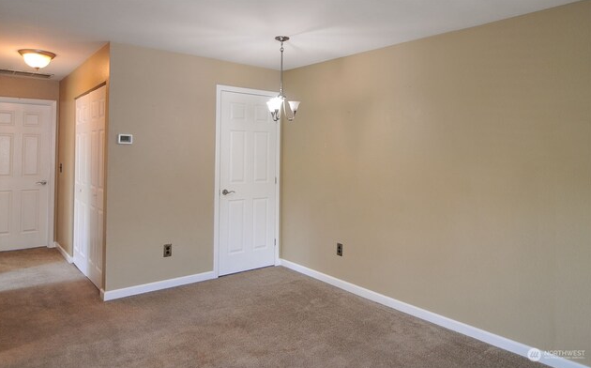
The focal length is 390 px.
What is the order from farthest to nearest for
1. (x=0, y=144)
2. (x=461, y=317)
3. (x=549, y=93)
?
(x=0, y=144) → (x=461, y=317) → (x=549, y=93)

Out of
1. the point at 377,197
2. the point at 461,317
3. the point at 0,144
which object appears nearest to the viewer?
the point at 461,317

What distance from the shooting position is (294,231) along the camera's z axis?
4676 mm

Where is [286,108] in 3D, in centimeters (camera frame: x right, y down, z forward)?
(-11, -91, 470)

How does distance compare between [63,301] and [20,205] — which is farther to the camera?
[20,205]

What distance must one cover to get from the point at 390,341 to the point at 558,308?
3.74ft

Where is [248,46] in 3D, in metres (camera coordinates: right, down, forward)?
(-0.45, -1.29, 3.66)

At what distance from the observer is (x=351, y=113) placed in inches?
155

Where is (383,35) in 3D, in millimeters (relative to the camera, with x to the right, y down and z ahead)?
(729, -1235, 3232)

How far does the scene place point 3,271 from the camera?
4430mm

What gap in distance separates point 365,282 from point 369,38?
227cm

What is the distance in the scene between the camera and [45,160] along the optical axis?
5.55 m

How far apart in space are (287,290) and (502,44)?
9.43ft

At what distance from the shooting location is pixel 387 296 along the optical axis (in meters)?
3.63

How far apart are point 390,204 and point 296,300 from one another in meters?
1.27

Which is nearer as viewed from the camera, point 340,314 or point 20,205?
point 340,314

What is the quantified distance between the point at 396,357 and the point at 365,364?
0.83ft

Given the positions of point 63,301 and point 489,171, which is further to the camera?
point 63,301

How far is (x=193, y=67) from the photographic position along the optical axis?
13.3 ft

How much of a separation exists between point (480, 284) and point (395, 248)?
80 centimetres

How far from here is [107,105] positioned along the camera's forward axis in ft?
11.8

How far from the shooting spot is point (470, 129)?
3001 millimetres

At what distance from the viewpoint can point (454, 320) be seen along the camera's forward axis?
10.2 feet
